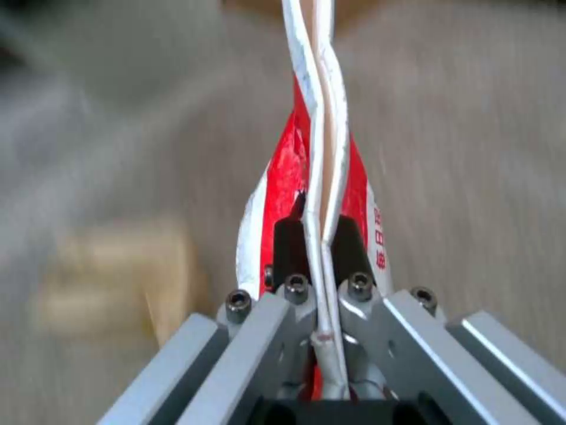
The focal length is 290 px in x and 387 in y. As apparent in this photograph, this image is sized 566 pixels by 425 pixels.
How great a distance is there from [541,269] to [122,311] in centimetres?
43.4

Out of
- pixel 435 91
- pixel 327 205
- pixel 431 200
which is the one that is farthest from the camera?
pixel 435 91

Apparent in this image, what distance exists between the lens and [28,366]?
1.011 feet

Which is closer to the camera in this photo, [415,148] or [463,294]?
[463,294]

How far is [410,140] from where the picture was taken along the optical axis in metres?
0.43

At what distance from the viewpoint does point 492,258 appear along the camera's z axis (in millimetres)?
305

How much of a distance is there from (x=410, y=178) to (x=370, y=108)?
134 mm

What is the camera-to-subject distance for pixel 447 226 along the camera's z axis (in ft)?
1.11

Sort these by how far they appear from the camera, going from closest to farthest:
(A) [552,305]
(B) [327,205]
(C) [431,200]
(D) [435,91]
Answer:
(B) [327,205], (A) [552,305], (C) [431,200], (D) [435,91]

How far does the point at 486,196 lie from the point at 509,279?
0.309 ft

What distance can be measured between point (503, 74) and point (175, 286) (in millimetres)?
567

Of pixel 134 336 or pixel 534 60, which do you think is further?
pixel 534 60

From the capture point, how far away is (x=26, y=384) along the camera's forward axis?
0.30 meters

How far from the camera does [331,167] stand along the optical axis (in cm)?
12.9

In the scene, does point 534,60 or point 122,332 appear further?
point 534,60

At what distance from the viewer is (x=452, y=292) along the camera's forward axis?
11.43 inches

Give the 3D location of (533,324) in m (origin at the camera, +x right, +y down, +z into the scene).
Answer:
(0.229, 0.076, 0.263)

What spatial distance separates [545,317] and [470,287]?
2.32 inches

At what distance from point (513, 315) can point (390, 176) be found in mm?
183

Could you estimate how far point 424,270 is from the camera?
309 mm

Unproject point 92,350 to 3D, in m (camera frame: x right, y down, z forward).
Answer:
(-0.204, 0.109, 0.306)

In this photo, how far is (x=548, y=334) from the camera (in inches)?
10.10

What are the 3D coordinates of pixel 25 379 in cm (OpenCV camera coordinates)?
(-26.9, 12.9, 30.0)
